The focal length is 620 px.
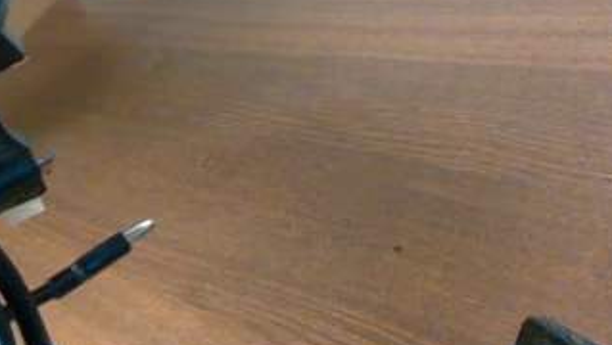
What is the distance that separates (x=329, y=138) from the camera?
1.787ft

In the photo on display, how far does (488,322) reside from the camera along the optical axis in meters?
0.393

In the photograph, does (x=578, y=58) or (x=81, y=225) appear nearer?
(x=578, y=58)

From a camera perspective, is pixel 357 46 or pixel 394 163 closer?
pixel 394 163

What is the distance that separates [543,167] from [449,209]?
0.067 m

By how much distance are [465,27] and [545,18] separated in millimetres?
63

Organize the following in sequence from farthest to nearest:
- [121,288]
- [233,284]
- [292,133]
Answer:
[292,133] > [121,288] > [233,284]

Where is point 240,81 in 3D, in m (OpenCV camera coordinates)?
(-0.070, -0.096, 0.650)

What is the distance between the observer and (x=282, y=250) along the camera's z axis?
485mm

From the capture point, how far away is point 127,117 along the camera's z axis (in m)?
0.693

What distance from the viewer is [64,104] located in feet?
2.540

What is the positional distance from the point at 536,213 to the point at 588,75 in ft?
0.408

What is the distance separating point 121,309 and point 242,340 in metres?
0.123

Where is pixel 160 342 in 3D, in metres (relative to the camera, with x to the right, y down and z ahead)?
(-0.112, 0.130, 0.473)

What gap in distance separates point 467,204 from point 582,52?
154 mm

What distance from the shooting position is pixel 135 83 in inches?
28.96

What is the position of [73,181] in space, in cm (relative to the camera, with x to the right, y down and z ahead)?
(-25.5, 1.0, 65.6)

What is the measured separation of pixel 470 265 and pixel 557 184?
78 millimetres

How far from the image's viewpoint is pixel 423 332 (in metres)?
0.404

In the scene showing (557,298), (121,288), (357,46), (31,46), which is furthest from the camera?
(31,46)

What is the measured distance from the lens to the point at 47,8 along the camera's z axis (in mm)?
1020

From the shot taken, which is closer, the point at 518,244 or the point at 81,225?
the point at 518,244

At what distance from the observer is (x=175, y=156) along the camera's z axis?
0.612 meters
